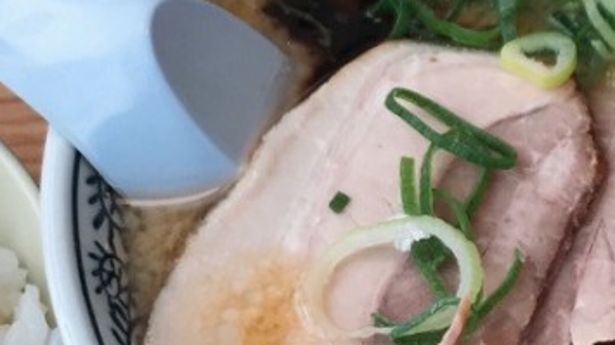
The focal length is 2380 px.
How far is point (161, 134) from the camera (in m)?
0.41
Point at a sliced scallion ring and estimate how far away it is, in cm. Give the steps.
Location: (387, 238)
Endpoints: (300, 295), (470, 238)
Size in the image = sqrt((470 - 300)^2 + (295 - 238)^2) = 179 px
Physical size ≈ 3.0 cm
Distance = focal length * physical size / size in the image = 2380 * 3.0 / 179 = 39.9 cm
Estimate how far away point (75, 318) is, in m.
0.38
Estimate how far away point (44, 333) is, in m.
0.39
